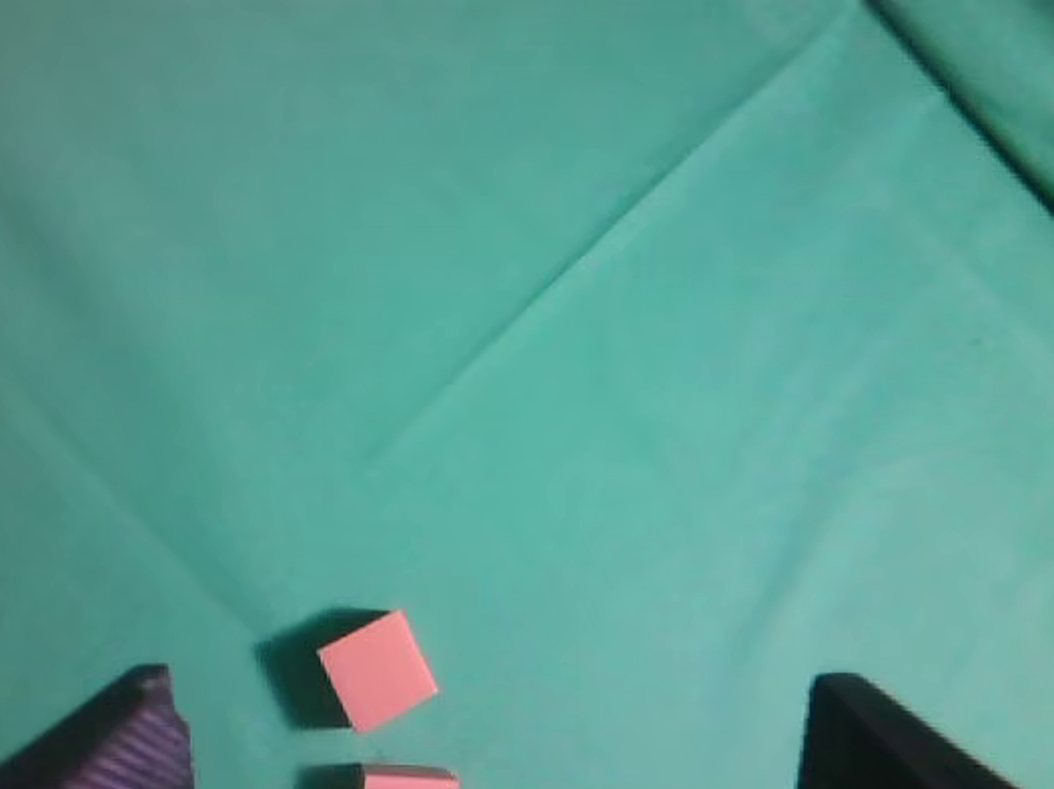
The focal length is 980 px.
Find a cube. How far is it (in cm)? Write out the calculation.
Position in the image: (377, 669)
Edges: (358, 631), (400, 713)
Span in pixels = √((400 - 358)² + (713 - 631)²) = 92 px
True span ≈ 2.9 cm
Depth = focal length × true span / span in pixels = 980 × 2.9 / 92 = 30.9 cm
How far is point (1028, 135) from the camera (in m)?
0.424
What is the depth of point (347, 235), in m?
0.358
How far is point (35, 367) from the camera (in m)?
0.327
